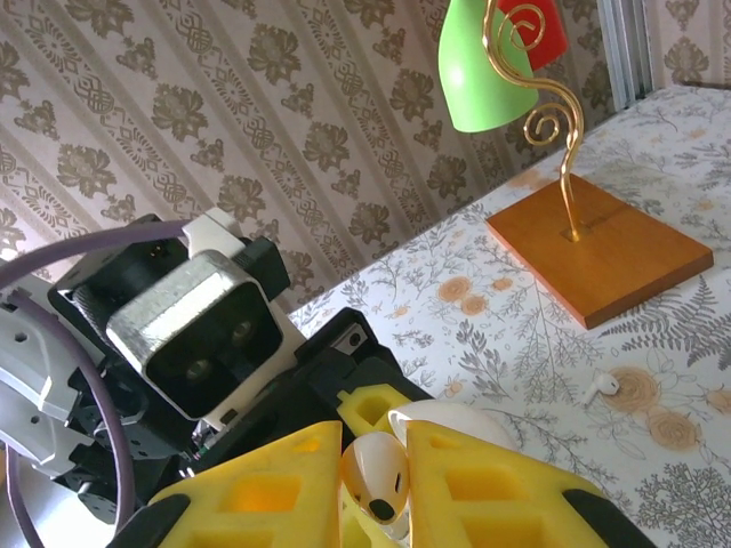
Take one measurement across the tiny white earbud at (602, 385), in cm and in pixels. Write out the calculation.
Physical size ~ 2.5 cm
Opposite edges: (585, 393), (617, 380)
Apparent size = sqrt((617 - 585)**2 + (393 - 380)**2) = 35 px
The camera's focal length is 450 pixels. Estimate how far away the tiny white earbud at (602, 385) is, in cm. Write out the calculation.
Distance = focal length * physical size / apparent size = 450 * 2.5 / 35 = 32.1 cm
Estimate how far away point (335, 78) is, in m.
0.593
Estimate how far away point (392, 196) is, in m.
0.691
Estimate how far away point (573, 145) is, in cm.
40.9
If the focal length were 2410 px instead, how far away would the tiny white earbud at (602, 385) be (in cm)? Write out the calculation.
Distance = focal length * physical size / apparent size = 2410 * 2.5 / 35 = 172.1 cm
